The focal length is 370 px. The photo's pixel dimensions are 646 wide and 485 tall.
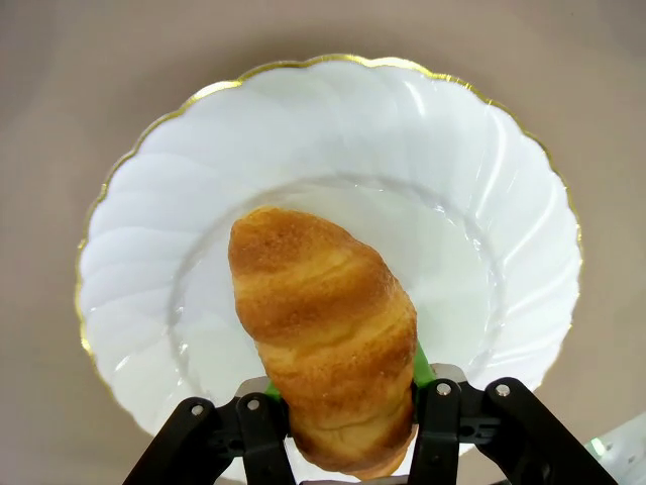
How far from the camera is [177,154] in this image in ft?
0.353

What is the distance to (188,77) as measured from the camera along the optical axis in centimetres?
10.9

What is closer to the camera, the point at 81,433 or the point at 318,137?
the point at 318,137

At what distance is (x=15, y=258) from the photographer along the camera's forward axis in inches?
5.13

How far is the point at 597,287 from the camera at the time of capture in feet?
0.533

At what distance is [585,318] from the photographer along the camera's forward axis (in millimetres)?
172

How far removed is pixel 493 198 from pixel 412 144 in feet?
0.124

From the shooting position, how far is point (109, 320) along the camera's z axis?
13.3 centimetres

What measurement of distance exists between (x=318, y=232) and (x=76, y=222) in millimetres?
103

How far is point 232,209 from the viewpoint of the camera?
0.396ft

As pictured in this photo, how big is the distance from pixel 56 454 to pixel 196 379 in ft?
0.617

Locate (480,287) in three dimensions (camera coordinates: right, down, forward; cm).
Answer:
(6.6, 1.6, 14.3)

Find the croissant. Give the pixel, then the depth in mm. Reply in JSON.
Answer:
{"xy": [323, 323], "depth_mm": 101}

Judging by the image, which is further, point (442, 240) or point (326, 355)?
point (442, 240)

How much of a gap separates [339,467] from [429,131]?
0.116 m

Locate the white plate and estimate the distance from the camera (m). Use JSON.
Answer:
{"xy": [485, 172], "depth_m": 0.118}

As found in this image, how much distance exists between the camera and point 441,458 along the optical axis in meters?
0.075

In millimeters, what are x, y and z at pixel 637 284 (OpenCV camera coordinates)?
(196, 23, 166)

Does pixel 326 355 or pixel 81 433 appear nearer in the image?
pixel 326 355
